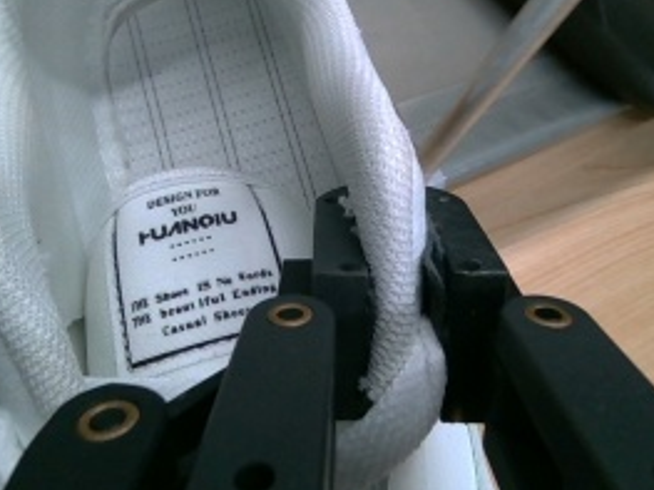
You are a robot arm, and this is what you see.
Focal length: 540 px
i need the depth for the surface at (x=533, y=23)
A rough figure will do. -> 14 cm
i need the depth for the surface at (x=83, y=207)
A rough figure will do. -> 14 cm
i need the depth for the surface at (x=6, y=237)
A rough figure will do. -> 9 cm
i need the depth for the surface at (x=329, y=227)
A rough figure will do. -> 9 cm
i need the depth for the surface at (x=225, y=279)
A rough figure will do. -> 12 cm
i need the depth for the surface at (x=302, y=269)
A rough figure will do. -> 9 cm
